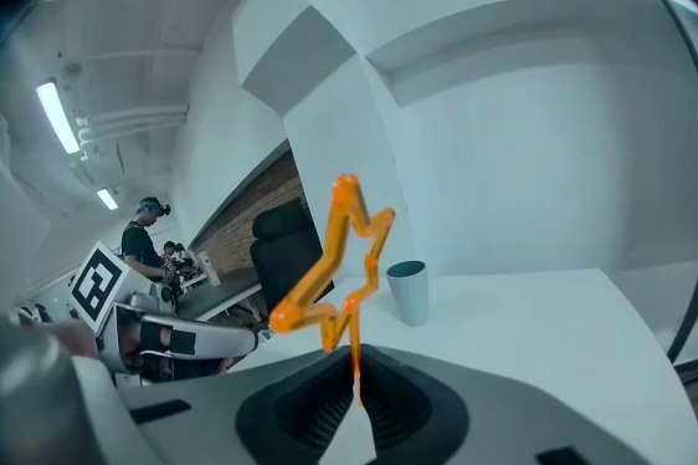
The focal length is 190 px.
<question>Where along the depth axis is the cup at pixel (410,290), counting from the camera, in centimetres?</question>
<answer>32.5 cm.</answer>
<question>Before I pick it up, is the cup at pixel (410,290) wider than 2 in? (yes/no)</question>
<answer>Yes.</answer>
